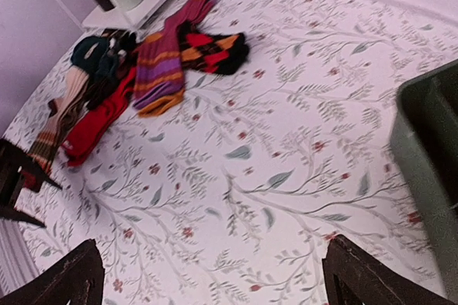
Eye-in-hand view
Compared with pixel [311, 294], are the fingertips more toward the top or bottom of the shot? Top.
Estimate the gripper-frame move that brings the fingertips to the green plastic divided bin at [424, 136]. Right 23.9 centimetres, down 2.6 centimetres, forward 13.8 centimetres.
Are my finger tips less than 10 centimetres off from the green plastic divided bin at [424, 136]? No.
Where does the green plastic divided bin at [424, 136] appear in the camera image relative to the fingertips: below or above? Above.
